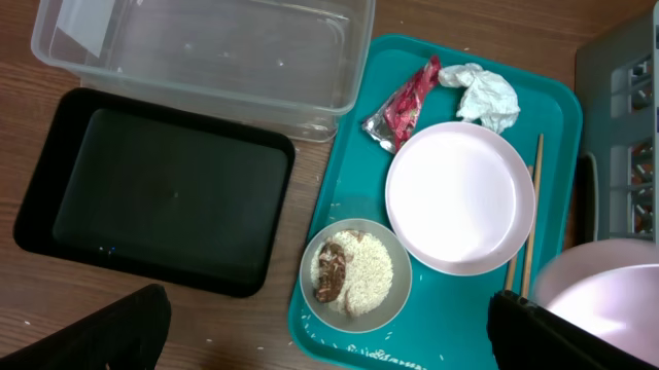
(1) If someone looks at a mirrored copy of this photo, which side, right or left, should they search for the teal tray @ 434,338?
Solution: left
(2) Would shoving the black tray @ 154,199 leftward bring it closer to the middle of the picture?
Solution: no
